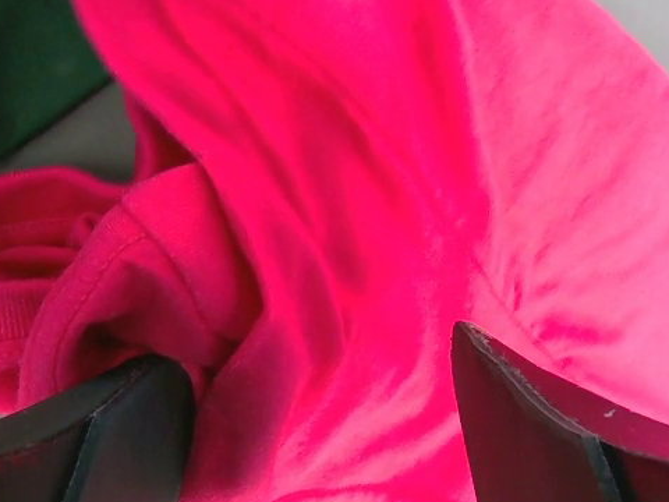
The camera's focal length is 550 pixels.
Find the difference in distance from the camera, point (389,396) versus point (191,368).
Answer:
0.032 m
Find the difference in distance from the camera, point (353,399) versus point (75,92).
Answer:
0.037 m
How far into the scene is point (173,378), counting from the camera?
Answer:
0.121 m
Would point (205,481) be more than 0.059 m from the camera in this shot? Reply YES or NO.
Answer:
YES
Depth of point (382,64) from the viewer?
Answer:
0.144 m
If I drew a straight line from point (191,368) to point (382,64), how long would it be?
Answer:
0.092 m
I'm wondering how far point (75,92) is from point (353,399).
Answer:
0.106 m
Point (205,481) is how far from point (389,396)?
Answer:
0.059 m
